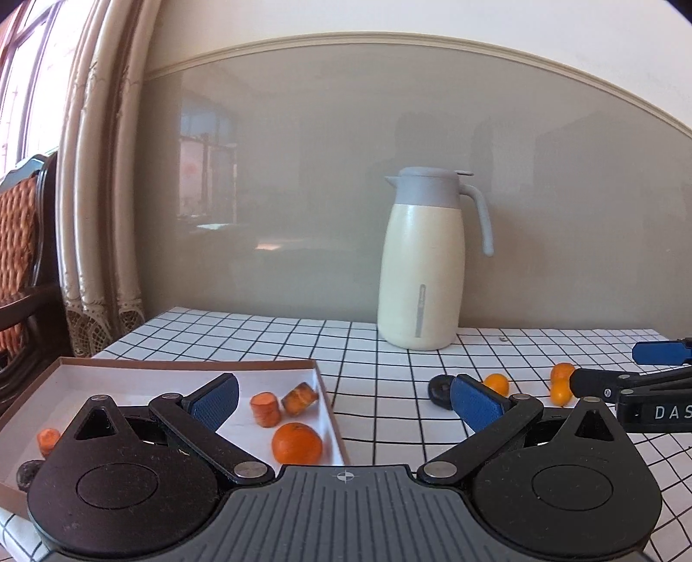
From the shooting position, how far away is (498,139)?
0.502 m

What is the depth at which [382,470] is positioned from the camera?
0.061m

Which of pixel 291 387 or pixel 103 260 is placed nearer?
pixel 291 387

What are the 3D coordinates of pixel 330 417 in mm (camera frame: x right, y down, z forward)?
(-13, 98, 254)

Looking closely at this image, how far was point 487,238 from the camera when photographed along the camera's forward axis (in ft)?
1.484

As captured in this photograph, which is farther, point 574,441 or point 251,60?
point 251,60

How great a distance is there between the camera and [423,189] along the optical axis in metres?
0.430

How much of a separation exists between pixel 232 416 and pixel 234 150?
0.493 m

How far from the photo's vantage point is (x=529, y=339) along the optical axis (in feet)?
1.697

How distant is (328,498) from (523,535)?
0.121 feet

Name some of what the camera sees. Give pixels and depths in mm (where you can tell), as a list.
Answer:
- shallow brown-rimmed box (186, 364): 318 mm
- wooden chair (21, 268)
- mandarin (296, 443): 238 mm

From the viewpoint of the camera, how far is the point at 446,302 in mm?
462

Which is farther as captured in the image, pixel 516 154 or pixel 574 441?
pixel 516 154

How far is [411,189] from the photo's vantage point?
1.441ft

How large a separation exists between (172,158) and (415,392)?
639mm

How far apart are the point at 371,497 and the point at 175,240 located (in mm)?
688

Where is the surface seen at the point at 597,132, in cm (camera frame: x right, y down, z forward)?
(53.6, -35.4, 46.0)

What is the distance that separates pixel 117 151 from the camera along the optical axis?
1.587 ft
